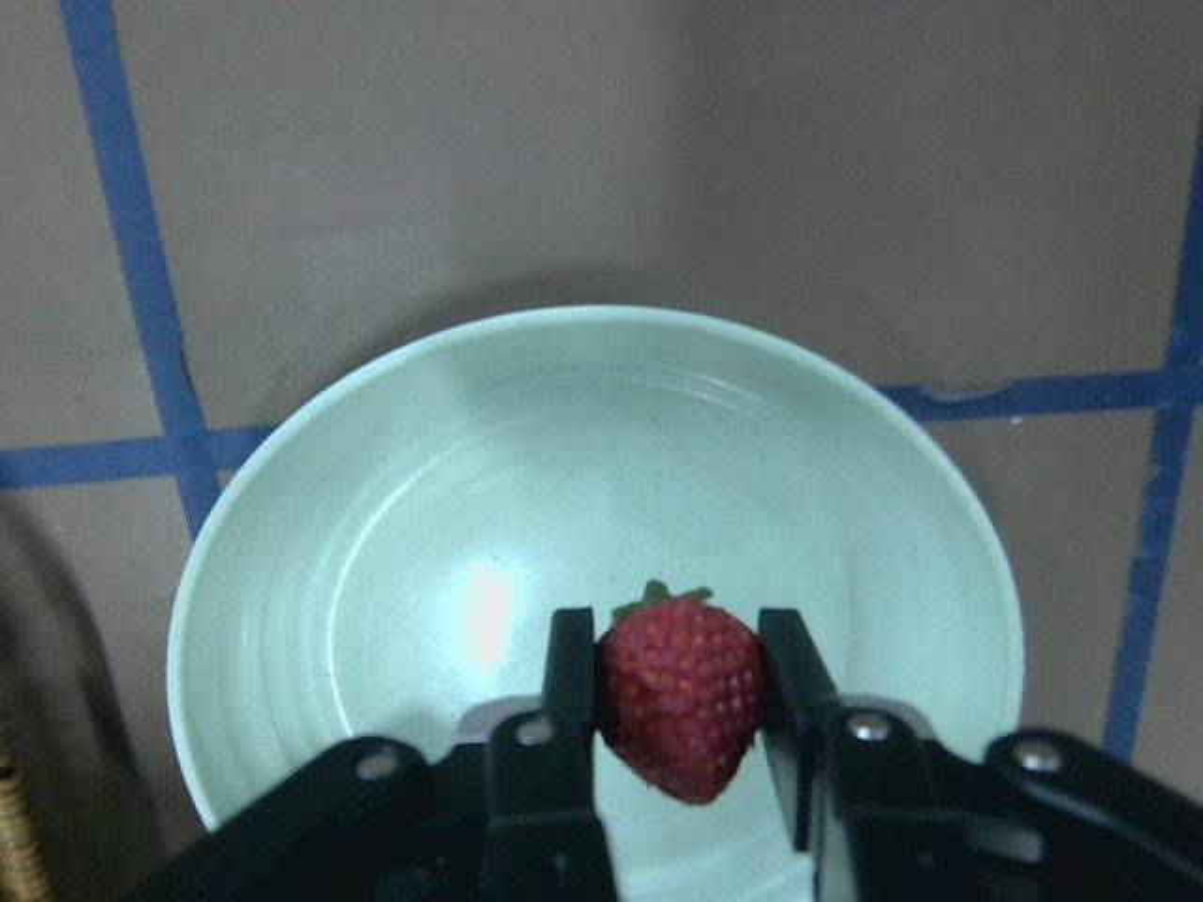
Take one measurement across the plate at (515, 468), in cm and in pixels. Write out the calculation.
Actual size ≈ 17.4 cm
Edges: (181, 585), (982, 512)
Size in the image = √((982 − 181)² + (585 − 512)²) = 804 px
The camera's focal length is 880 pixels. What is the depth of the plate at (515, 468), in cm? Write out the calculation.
Distance from the camera = focal length × actual size ÷ size in the image = 880 × 17.4 ÷ 804 = 19.0 cm
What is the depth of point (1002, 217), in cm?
19.6
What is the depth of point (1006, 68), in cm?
18.6
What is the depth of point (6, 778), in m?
0.19
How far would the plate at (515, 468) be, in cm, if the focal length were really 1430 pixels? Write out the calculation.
Distance from the camera = focal length × actual size ÷ size in the image = 1430 × 17.4 ÷ 804 = 30.9 cm
